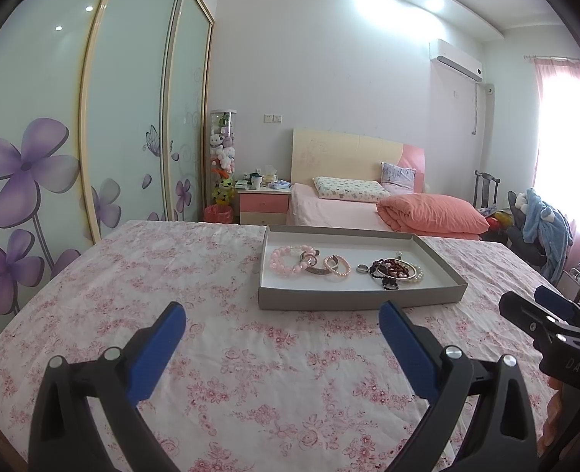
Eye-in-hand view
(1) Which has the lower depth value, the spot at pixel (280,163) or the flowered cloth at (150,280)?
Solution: The flowered cloth at (150,280), by the look of it.
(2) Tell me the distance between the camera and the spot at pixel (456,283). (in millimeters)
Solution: About 316mm from the camera.
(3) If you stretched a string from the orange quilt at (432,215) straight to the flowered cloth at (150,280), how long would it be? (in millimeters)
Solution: approx 1377mm
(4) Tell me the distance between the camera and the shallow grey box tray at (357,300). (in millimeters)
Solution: The camera is 280mm from the shallow grey box tray at (357,300).
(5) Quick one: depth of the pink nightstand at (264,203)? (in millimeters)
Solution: 2042mm from the camera.
